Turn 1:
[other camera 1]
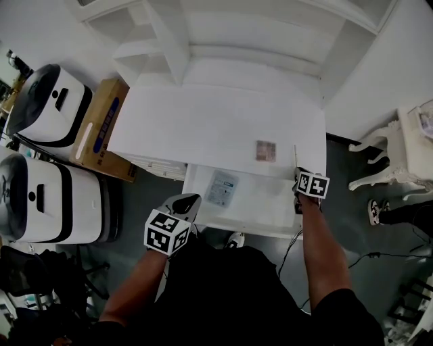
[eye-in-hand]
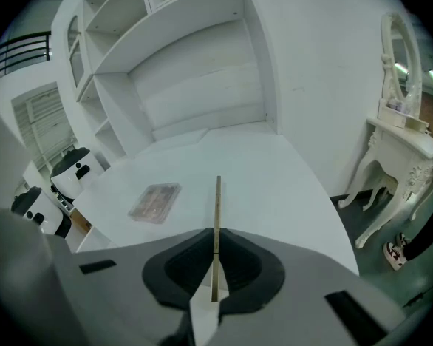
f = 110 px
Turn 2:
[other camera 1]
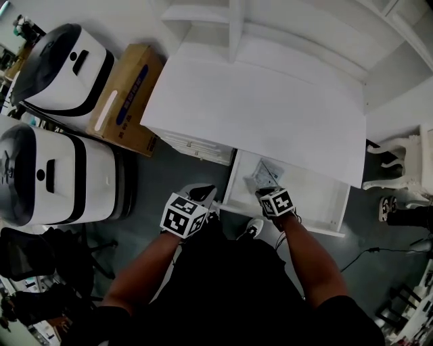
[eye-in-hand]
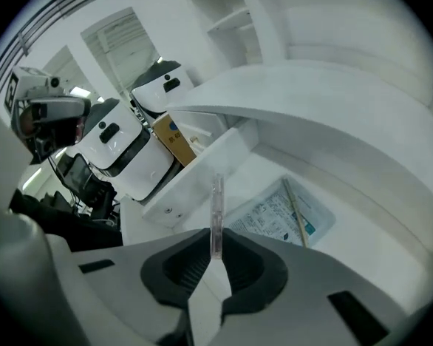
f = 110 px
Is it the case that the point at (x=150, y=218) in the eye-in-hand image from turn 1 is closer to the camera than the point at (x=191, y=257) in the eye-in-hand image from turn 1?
No
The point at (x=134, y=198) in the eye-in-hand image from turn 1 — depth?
0.220 meters
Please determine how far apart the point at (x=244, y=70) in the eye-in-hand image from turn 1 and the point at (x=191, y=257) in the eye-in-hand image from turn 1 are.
0.627 meters
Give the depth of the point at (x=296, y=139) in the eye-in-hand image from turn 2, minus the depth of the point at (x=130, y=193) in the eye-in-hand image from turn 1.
-0.067 meters
